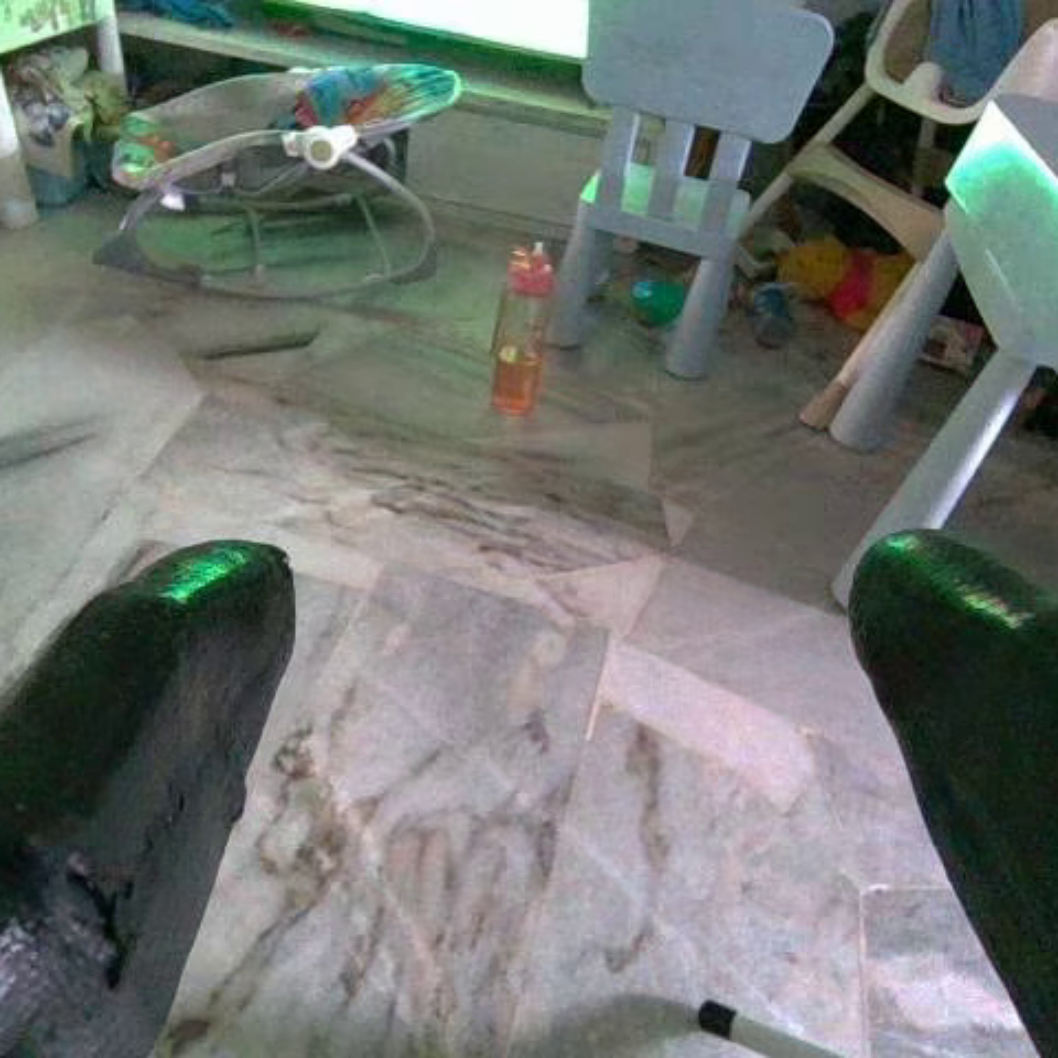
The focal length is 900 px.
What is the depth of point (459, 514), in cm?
127.9
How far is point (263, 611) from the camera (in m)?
0.09
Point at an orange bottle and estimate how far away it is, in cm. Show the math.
Position in the image: (519, 336)
Edges: (509, 413), (532, 250)
Span in the image = √((532 - 509)² + (413 - 250)²) = 165 px
Physical span ≈ 27.2 cm
Depth = focal length × physical span / span in the image = 900 × 27.2 / 165 = 148.4 cm
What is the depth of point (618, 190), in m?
1.52
